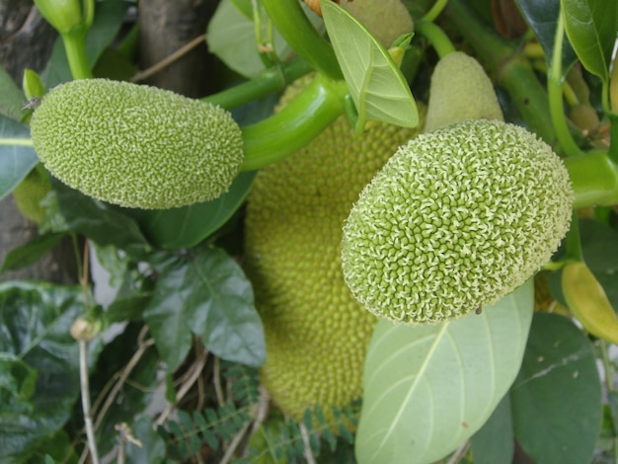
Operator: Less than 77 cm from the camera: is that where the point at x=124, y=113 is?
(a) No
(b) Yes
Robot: (b) Yes
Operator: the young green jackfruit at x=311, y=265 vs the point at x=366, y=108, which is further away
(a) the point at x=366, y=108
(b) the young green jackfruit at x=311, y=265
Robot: (b) the young green jackfruit at x=311, y=265
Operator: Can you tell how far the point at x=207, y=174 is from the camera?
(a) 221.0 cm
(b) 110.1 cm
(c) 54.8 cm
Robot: (c) 54.8 cm
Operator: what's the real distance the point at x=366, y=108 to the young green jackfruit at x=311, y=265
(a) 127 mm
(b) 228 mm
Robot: (b) 228 mm
